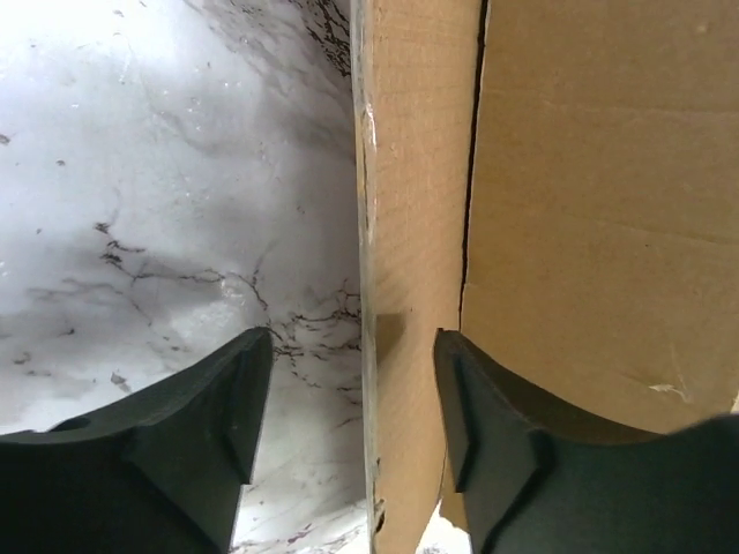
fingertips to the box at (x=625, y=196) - 10 centimetres
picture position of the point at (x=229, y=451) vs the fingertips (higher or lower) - lower
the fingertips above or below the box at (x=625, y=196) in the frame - below
